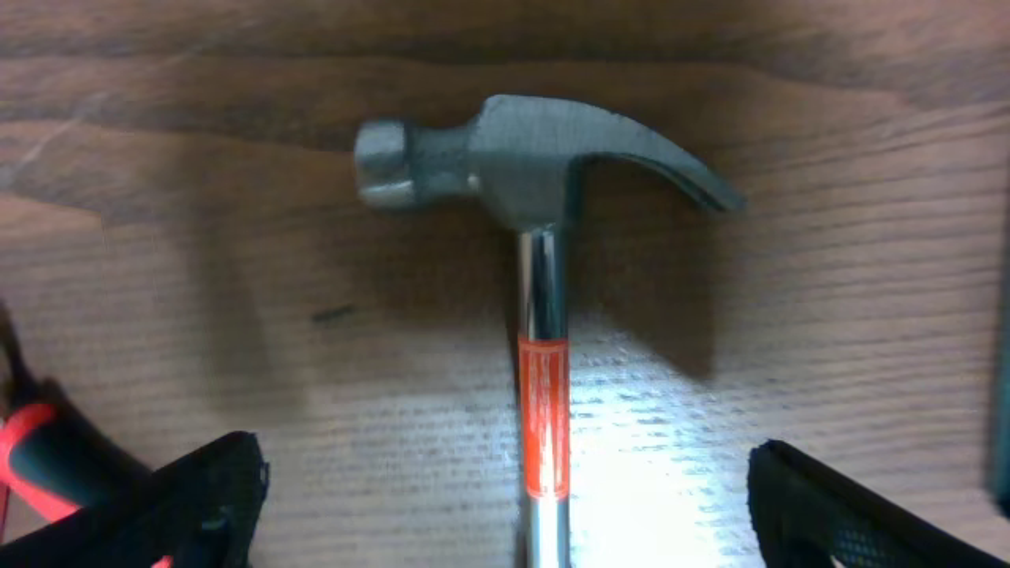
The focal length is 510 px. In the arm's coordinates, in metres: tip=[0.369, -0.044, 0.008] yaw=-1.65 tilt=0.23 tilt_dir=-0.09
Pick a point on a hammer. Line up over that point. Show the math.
Hammer: at (507, 158)
Where the gripper would land: (503, 415)
Offset right in the image ≈ 0.000 m
Offset up in the image ≈ 0.056 m
Image right, in the arm's axes = (cos(yaw), sin(yaw)) = (cos(-1.65), sin(-1.65)) = (-0.079, -0.997)
Image up, in the arm's axes = (-sin(yaw), cos(yaw)) = (0.997, -0.079)
Move = offset right * image right + offset up * image up = 0.000 * (-0.079, -0.997) + 0.056 * (0.997, -0.079) = (0.056, -0.004) m
New position = tip + move = (0.369, -0.044) + (0.056, -0.004) = (0.425, -0.048) m
Distance to move = sqrt(0.056^2 + (-0.004)^2) = 0.056 m
Lined up to begin with (within 0.02 m)? 0.056 >= 0.02, so no
